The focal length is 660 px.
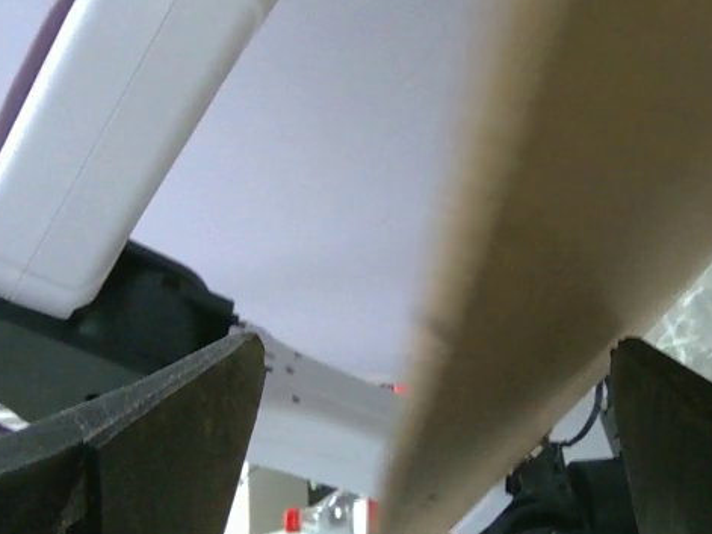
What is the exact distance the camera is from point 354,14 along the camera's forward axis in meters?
0.509

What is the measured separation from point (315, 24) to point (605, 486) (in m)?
0.403

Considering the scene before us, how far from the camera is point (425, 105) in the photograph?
562 millimetres

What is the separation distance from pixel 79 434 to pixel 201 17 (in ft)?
0.602

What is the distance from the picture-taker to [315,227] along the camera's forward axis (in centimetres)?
65.4

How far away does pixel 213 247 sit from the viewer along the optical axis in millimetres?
669

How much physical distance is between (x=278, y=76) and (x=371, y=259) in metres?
0.219

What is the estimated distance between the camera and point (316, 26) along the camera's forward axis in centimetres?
51.5

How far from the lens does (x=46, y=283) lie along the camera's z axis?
30.1cm

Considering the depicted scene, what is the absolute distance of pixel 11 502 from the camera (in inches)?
2.81

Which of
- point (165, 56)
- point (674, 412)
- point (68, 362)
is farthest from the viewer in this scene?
point (68, 362)

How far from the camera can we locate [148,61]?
0.249m

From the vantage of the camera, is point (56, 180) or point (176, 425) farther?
point (56, 180)

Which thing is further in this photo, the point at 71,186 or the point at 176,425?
the point at 71,186

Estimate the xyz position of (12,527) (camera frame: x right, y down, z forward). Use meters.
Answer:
(-0.034, 0.026, 0.071)

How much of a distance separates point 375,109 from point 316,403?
0.949 feet

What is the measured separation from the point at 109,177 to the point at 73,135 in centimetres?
2.0

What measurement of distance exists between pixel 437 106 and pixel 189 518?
0.496 meters

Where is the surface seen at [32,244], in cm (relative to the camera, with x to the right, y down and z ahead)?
(-13.0, -0.9, 29.2)

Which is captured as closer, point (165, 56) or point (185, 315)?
point (165, 56)

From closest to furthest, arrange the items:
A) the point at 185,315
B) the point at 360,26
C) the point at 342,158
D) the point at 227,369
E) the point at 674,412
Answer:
1. the point at 674,412
2. the point at 227,369
3. the point at 185,315
4. the point at 360,26
5. the point at 342,158

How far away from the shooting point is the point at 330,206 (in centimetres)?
63.6

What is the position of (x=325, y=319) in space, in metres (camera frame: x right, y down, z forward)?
(-0.031, 0.059, 0.749)
